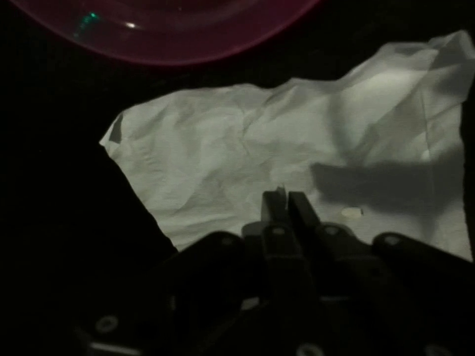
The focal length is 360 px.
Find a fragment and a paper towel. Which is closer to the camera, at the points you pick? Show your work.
Fragment: at (352, 212), depth: about 23.8 cm
Paper towel: at (204, 136), depth: about 21.5 cm
Depths: 21.5 < 23.8
Answer: paper towel
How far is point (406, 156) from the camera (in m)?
0.207
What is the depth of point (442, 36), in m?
0.171
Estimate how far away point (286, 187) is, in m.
0.233
